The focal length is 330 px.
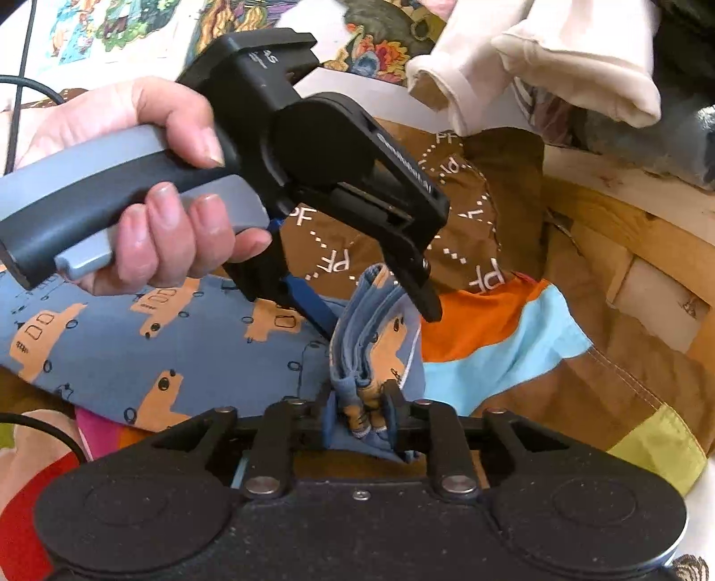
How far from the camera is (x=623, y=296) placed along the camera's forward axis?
1.108ft

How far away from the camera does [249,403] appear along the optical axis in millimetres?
172

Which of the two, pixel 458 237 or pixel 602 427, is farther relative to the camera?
pixel 458 237

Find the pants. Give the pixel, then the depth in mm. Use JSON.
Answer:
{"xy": [134, 340], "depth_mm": 183}

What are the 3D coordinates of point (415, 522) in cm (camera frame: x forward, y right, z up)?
(4.6, 0.8, -3.5)

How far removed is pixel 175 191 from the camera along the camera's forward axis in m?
0.095

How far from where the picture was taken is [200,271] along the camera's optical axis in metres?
0.119

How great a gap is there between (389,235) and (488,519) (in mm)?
128

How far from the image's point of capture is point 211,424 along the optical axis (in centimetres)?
7.8

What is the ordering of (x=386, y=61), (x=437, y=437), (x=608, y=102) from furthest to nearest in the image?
(x=386, y=61) > (x=608, y=102) > (x=437, y=437)

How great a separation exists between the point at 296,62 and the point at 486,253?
200 mm

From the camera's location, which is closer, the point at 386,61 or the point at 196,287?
the point at 196,287

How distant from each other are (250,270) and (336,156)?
0.092m

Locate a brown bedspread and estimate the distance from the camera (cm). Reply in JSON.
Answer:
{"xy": [465, 210], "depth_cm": 33.0}

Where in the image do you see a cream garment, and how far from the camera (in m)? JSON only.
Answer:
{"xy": [536, 58], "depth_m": 0.207}

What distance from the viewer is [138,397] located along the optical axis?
0.149m

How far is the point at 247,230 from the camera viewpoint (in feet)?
0.433

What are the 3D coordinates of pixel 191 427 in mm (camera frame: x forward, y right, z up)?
(76, -46, -32)

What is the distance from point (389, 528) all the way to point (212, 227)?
0.353 ft

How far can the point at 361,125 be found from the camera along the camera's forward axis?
121 mm
